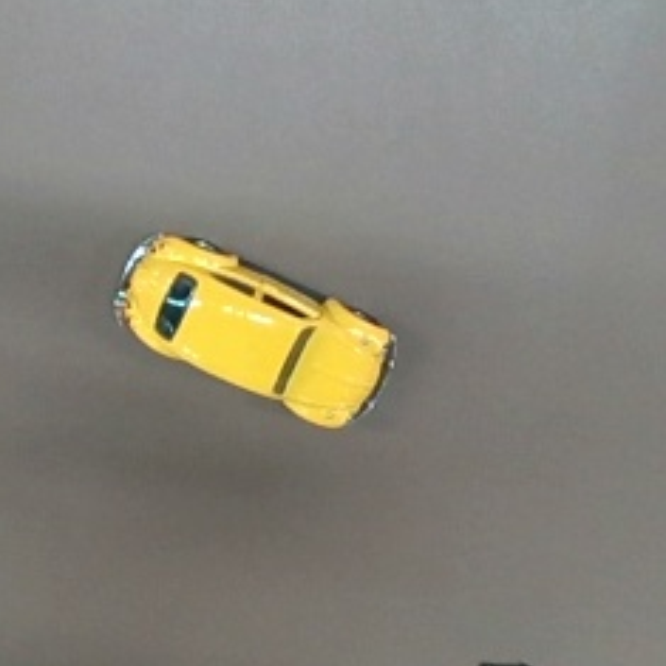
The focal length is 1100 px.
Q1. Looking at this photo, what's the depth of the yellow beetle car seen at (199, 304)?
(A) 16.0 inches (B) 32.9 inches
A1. (A) 16.0 inches

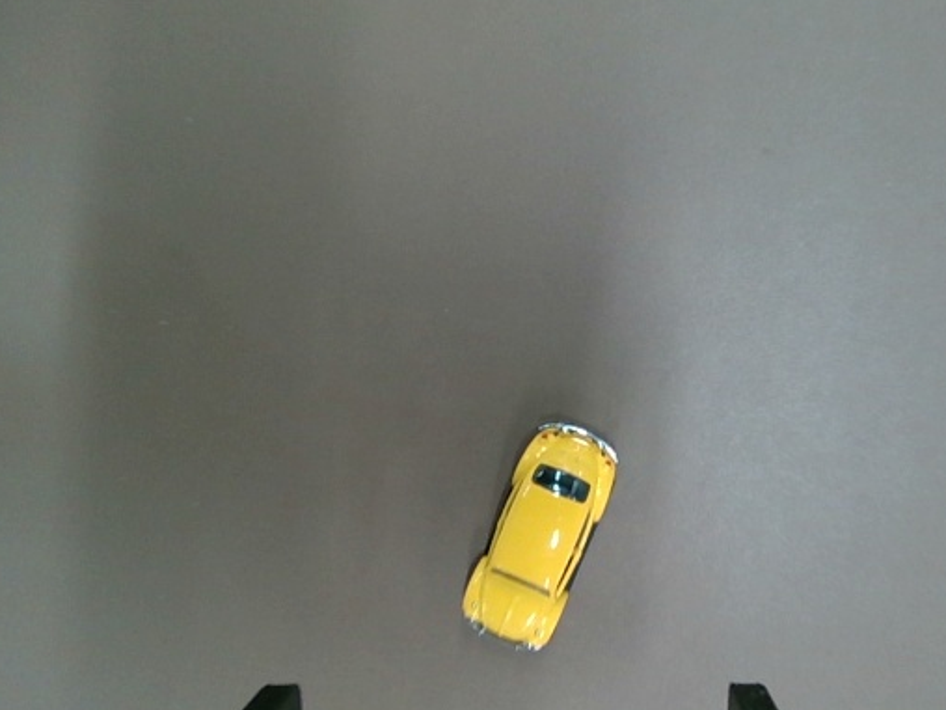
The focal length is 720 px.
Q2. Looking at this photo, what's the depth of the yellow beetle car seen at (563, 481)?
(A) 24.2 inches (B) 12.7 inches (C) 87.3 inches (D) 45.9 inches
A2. (B) 12.7 inches

